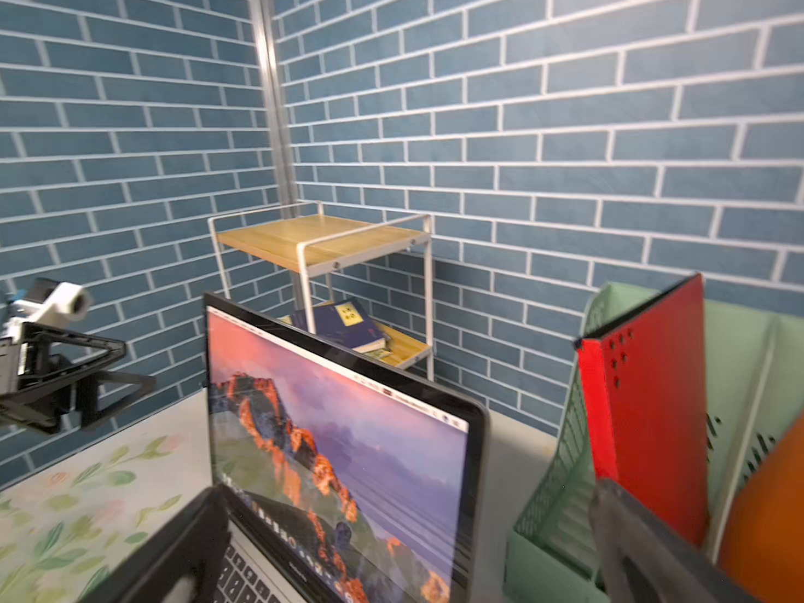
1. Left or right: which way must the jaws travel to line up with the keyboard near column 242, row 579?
Left
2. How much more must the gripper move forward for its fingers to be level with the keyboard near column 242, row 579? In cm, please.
14.1 centimeters
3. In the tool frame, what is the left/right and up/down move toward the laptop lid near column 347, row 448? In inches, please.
1.5 inches left, 5.7 inches down
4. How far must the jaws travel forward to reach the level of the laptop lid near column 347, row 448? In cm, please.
13.8 centimeters
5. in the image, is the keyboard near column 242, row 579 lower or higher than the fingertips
Lower
